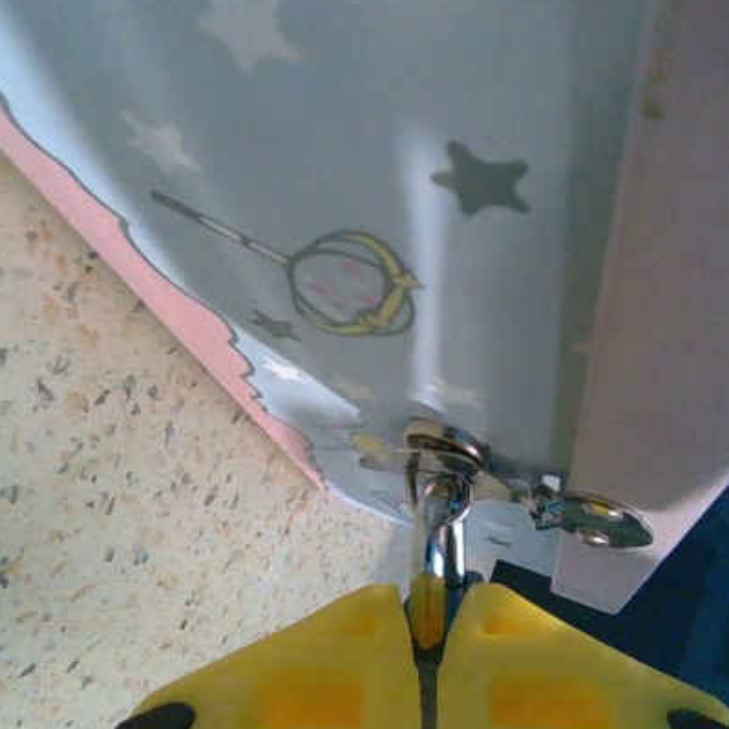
The axial distance from the jaws to the hasp at pixel x=446, y=455 is 0.02 m.
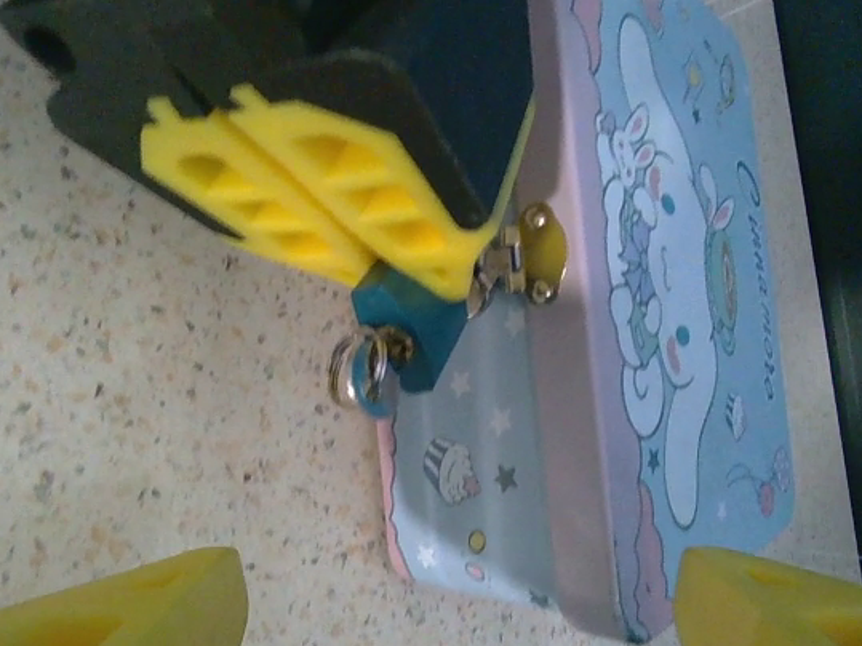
The axial distance from the jaws to the padlock at pixel x=410, y=315 is 0.04 m.
